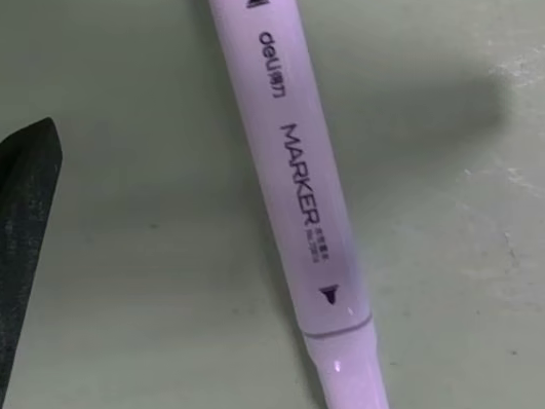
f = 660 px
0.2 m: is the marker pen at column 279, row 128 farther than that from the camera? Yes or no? no
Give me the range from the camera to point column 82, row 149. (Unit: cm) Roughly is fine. roughly 14 cm
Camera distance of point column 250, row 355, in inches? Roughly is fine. roughly 6 in
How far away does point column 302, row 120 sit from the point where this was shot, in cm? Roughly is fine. roughly 13 cm
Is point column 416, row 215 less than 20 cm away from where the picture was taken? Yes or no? yes
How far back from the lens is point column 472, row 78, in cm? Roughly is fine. roughly 14 cm
